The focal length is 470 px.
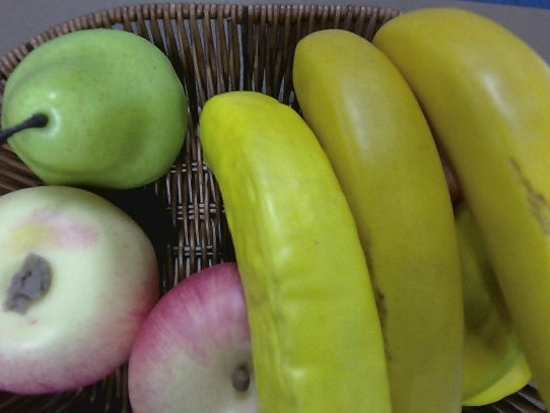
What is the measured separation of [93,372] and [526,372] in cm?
16.4

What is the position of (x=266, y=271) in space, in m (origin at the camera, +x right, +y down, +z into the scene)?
(-0.002, 0.016, 0.117)

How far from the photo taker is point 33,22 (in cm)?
27.1

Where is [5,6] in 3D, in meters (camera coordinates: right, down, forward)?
(-0.154, -0.114, 0.272)

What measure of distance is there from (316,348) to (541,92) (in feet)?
0.336

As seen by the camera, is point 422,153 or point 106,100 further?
point 106,100

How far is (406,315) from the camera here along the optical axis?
0.143 meters

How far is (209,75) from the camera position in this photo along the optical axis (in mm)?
249

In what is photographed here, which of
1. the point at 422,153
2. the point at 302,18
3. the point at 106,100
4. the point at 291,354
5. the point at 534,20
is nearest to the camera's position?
the point at 291,354

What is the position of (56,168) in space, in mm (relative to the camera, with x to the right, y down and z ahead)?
(-79, -14, 171)

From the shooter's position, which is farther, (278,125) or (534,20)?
(534,20)

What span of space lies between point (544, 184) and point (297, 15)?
148 millimetres

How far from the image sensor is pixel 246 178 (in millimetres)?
124

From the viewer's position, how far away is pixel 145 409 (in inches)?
6.30

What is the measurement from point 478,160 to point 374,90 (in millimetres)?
41

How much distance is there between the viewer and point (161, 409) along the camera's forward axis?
0.512 ft

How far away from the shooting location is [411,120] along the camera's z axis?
0.156 metres

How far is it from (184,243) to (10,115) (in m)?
0.104

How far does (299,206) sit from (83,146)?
3.59 inches

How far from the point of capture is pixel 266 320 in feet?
0.396

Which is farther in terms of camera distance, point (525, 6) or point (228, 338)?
point (525, 6)

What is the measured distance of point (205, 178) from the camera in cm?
25.0

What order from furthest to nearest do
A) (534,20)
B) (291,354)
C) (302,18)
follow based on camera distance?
(534,20) > (302,18) > (291,354)
